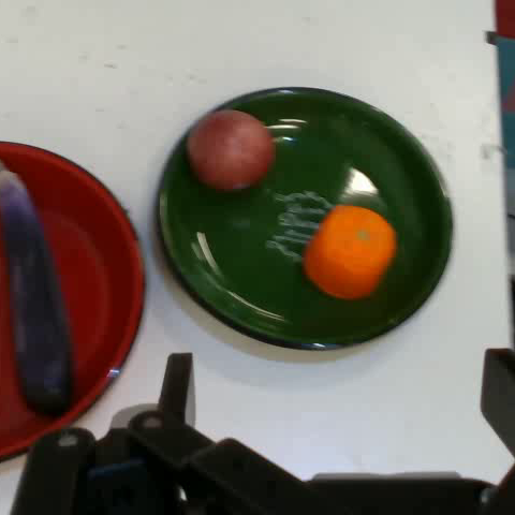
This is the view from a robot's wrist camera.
1. How wide is the aubergine, for grasping purposes? Reply in plain English.
The physical width of the aubergine comes out to 33mm.
2. Give your best guess for how wide the orange fruit at 350,252 is. Reply in plain English.
The physical width of the orange fruit at 350,252 comes out to 57mm.
3. Can I get the width of the red round fruit at 232,148? Reply in plain English.
In reality, the red round fruit at 232,148 is 67mm wide.
